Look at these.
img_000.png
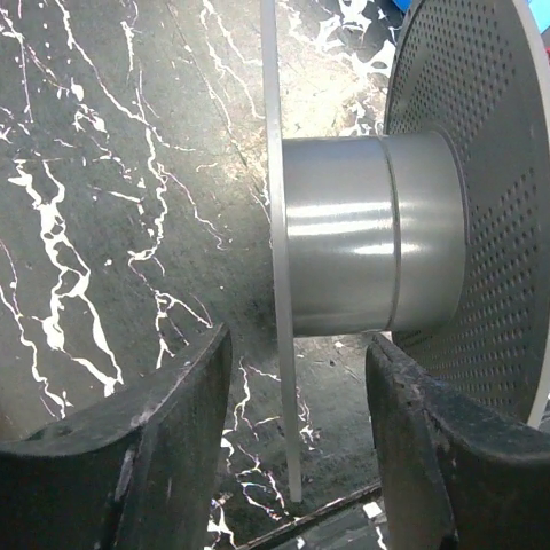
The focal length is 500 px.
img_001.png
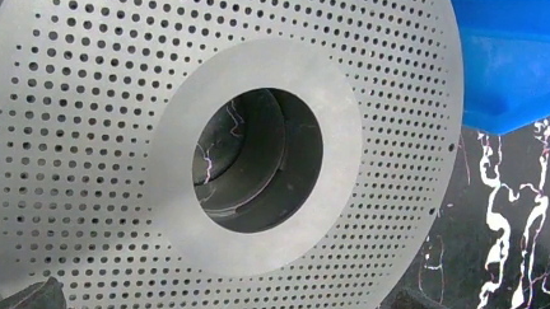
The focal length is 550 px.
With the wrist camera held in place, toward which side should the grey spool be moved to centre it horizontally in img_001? Right.
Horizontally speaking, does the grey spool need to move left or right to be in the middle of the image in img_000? Left.
